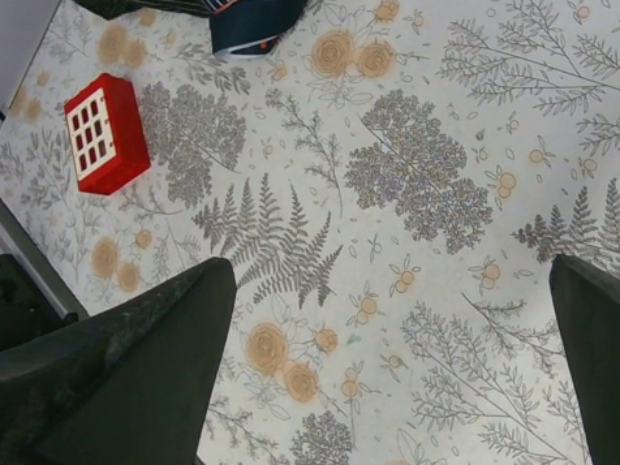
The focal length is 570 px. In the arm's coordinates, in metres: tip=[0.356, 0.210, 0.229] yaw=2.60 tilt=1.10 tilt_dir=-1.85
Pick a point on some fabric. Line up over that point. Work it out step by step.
Fabric: at (598, 70)
Where the gripper would land: (563, 283)
Error right in the picture ≈ 0.029 m
Error up in the picture ≈ 0.131 m
Picture right, in the arm's axes = (cos(yaw), sin(yaw)) = (cos(2.60), sin(2.60)) = (-0.857, 0.516)
Picture up, in the arm's axes = (-sin(yaw), cos(yaw)) = (-0.516, -0.857)
Move = error right · picture right + error up · picture up = 0.029 · (-0.857, 0.516) + 0.131 · (-0.516, -0.857) = (-0.092, -0.097) m
Goal = tip + move = (0.356, 0.210) + (-0.092, -0.097) = (0.264, 0.113) m
Length of the move = √((-0.092)² + (-0.097)²) = 0.134 m
Lined up to begin with (within 0.02 m)? 0.134 ≥ 0.02, so no
